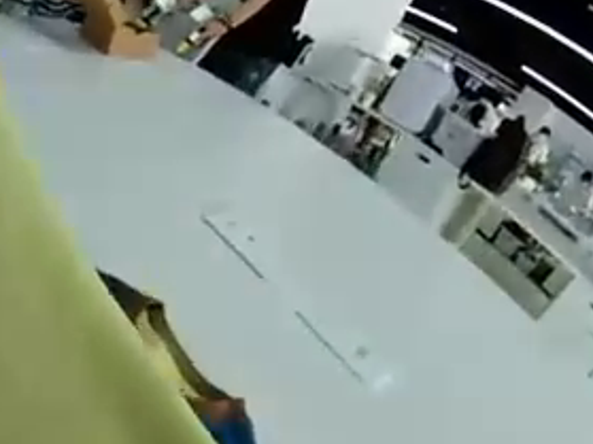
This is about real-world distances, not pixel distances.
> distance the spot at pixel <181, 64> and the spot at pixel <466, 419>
1.30 metres
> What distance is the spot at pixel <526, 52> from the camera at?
5.20 metres
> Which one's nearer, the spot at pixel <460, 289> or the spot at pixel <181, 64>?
the spot at pixel <460, 289>
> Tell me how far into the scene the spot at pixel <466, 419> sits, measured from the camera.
0.45 metres
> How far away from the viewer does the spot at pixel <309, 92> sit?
3.00 metres
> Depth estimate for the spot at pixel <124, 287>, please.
0.38 metres
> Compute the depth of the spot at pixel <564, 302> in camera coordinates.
1.91 metres
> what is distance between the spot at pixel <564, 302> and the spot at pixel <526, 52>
4.63 metres
